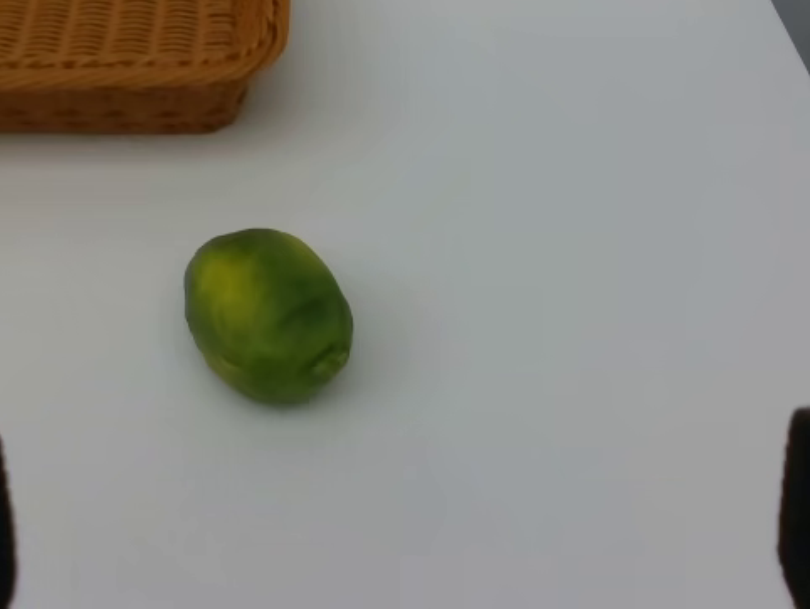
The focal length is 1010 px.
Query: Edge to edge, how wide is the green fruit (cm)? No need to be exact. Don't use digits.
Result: six centimetres
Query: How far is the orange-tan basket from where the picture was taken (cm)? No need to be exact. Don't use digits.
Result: fifty-nine centimetres
